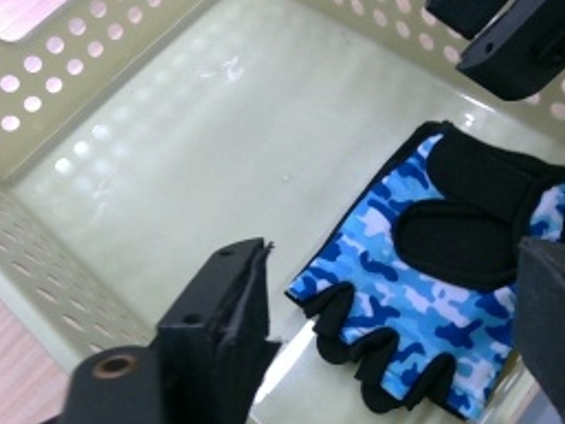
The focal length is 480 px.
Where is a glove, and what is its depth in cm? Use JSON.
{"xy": [403, 286], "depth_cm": 19.2}
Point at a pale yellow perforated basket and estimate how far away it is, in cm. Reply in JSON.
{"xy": [183, 124], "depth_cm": 26.6}
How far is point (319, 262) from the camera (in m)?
0.200
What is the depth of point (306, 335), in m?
0.211
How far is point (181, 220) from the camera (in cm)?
24.2
